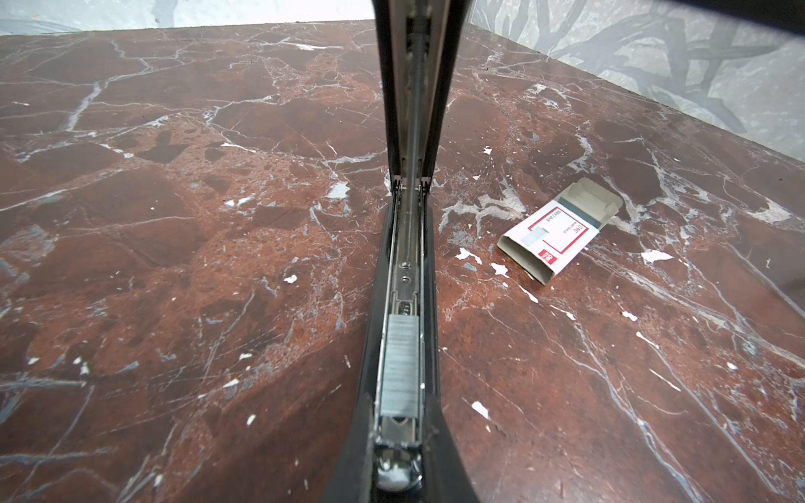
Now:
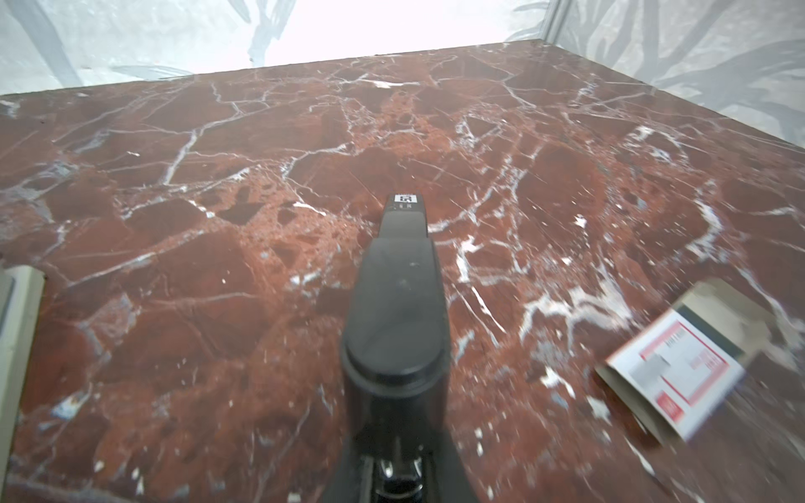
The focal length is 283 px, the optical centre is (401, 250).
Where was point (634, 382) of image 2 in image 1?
[522, 244]
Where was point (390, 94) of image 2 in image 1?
[314, 55]
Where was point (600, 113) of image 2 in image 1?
[504, 74]
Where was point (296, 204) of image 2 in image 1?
[223, 144]
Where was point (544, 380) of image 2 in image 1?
[458, 256]
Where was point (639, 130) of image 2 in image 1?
[535, 86]
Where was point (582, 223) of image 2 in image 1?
[489, 151]
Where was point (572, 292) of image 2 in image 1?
[481, 198]
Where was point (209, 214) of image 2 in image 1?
[127, 155]
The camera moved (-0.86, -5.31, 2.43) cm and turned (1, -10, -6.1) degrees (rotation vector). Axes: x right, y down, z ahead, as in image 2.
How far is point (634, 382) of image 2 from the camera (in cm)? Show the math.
Match in image 1: (522, 244)
Lens distortion: small
Without the rotation = (522, 244) rotated by (-1, 10, 6.1) degrees = (585, 266)
Shift in y = 266 - 382 = -116 px
Pixels from centre = 266 - 250 = 16 px
Depth = (focal length * move down - pixels from centre * move ahead) / shift = (283 * (-5.31) - 16 * 2.43) / (-116) = (-1502.73 - 38.88) / (-116) = -1541.61 / (-116) = 13.3 cm
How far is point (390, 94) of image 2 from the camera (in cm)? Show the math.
Match in image 1: (314, 55)
Lens distortion: small, but non-square pixels can throw off triangulation
Depth: about 36.4 cm
